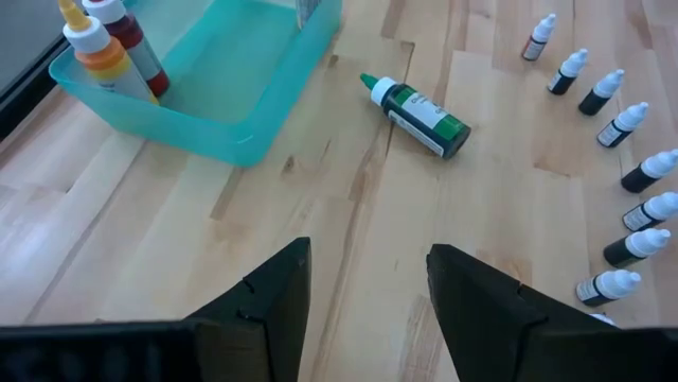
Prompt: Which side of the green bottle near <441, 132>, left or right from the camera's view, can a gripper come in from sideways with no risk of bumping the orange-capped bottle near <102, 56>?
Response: right

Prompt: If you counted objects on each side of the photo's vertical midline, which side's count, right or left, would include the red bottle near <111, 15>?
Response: left

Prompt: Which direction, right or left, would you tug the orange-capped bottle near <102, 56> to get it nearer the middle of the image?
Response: right

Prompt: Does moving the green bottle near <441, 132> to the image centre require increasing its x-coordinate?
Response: no

